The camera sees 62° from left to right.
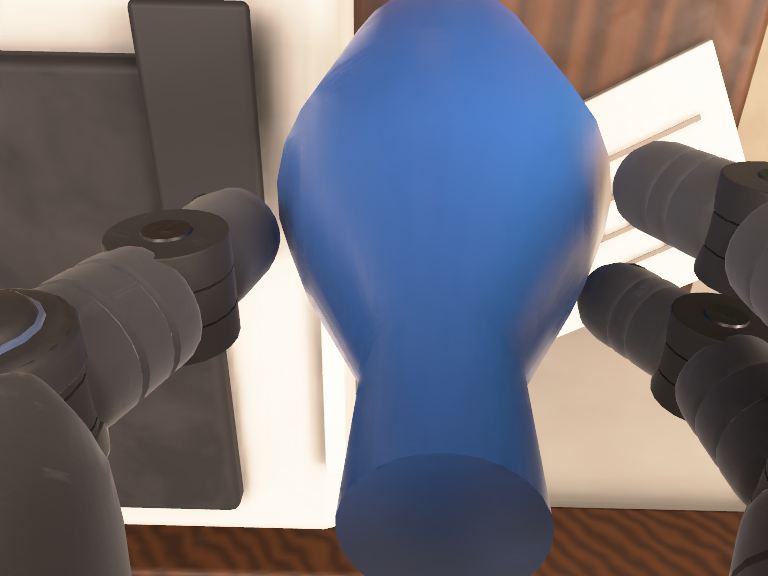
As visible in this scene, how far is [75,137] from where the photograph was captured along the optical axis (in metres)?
0.36

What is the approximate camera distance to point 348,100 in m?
0.14

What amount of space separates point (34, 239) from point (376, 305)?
0.36m

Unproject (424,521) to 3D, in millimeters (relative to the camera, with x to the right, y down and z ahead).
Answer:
(5, 28, 76)

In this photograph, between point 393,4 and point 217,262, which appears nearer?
point 217,262

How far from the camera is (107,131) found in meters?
0.36

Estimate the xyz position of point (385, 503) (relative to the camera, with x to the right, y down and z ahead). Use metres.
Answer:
(0.000, 0.025, 0.075)

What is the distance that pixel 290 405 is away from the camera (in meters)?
0.47

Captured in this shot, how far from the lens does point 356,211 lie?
4.59 inches

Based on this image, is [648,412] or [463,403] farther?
[648,412]

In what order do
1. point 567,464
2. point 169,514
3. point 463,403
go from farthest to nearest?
point 567,464, point 169,514, point 463,403

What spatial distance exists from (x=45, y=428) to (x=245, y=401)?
0.41 m

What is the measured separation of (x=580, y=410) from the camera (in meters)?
0.90

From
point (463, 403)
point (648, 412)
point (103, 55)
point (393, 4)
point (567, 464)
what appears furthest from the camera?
point (648, 412)

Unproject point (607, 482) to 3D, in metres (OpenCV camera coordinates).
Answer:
(0.270, 0.235, 0.780)

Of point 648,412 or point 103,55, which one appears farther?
point 648,412

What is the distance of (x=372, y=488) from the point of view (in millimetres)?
74

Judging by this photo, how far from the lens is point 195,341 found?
121 mm

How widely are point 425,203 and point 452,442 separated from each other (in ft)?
0.16

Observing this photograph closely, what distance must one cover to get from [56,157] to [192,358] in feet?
0.95

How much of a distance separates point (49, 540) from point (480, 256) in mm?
69

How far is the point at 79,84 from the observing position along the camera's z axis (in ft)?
1.13

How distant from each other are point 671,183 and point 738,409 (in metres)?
0.05
